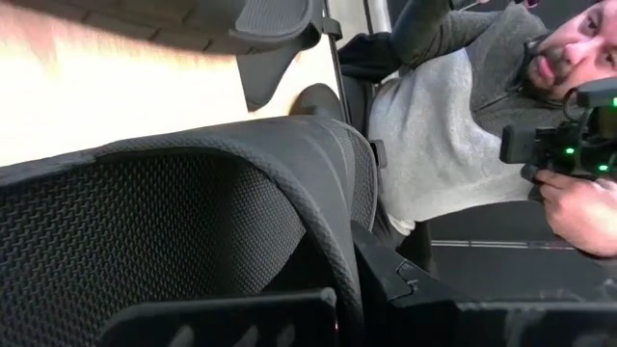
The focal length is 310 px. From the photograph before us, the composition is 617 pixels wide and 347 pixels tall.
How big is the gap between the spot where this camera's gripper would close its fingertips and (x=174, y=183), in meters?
0.07

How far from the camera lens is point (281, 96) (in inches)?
15.81

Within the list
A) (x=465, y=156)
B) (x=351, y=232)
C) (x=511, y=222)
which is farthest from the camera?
(x=511, y=222)

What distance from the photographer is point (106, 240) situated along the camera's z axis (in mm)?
113

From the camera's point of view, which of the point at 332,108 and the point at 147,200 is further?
the point at 332,108

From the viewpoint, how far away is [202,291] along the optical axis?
0.444ft

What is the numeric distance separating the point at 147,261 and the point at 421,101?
30.43 inches

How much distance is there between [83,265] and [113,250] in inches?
0.40

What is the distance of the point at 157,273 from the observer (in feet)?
0.41

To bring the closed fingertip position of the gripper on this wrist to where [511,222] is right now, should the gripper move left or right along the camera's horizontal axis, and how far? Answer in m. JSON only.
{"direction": "right", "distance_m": 1.027}

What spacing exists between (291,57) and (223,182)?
0.29 m

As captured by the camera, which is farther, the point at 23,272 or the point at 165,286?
the point at 165,286

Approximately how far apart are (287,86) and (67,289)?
347 millimetres

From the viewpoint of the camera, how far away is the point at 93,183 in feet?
0.35

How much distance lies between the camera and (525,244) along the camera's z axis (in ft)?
5.25

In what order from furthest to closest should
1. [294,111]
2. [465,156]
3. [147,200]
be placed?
[465,156], [294,111], [147,200]

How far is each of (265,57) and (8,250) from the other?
0.30 meters

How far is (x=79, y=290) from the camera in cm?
10.9

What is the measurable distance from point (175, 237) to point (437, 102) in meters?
0.75

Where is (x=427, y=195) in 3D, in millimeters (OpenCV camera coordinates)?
(309, 49, 827)

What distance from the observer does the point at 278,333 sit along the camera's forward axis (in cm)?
3.6

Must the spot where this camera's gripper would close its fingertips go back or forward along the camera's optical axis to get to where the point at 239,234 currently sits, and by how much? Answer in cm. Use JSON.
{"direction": "forward", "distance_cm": 3.4}

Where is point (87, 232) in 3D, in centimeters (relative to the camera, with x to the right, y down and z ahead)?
(-7.9, 2.0, 10.9)

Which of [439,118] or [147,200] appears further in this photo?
[439,118]

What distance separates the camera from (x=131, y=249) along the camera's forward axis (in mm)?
119

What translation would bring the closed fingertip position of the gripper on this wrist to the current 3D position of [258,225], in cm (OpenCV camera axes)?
(-3.5, 0.4, 4.0)

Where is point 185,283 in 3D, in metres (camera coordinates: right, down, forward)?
(-0.053, 0.045, 0.131)
